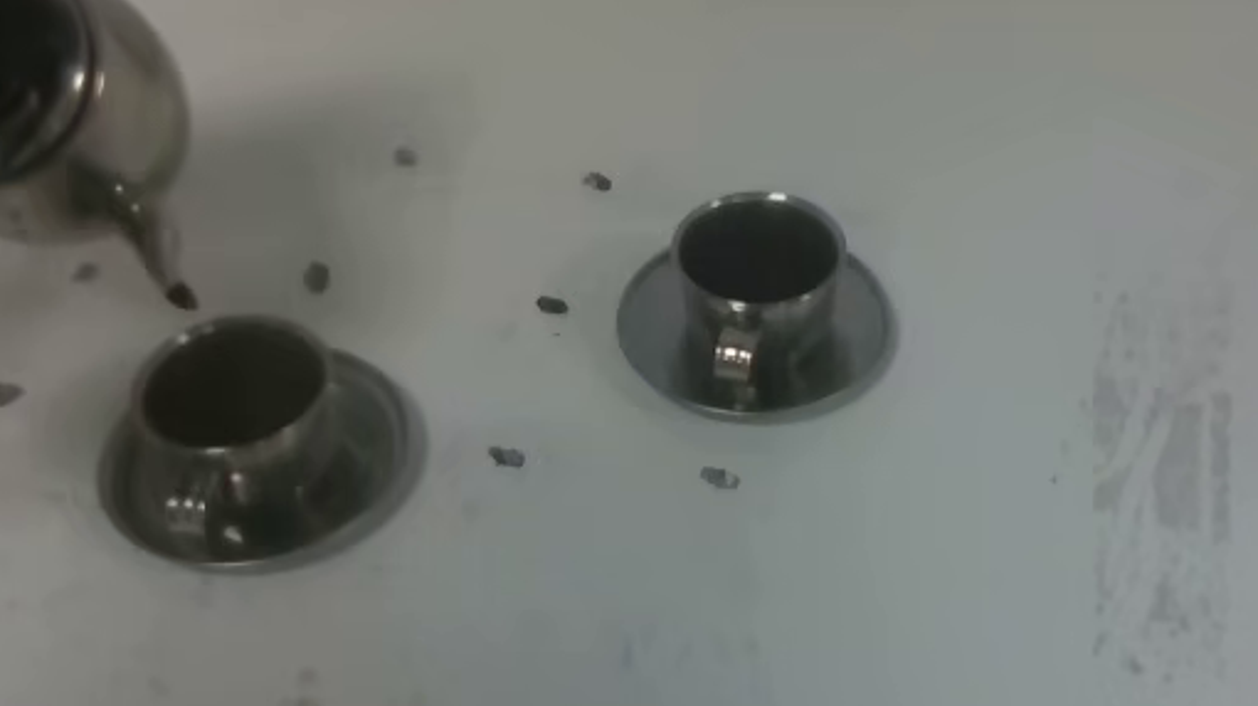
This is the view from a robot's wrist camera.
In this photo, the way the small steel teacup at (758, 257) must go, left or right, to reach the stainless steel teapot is left.
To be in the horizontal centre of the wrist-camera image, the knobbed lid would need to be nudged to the right.
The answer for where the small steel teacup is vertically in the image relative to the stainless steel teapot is down.
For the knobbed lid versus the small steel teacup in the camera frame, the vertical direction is up.
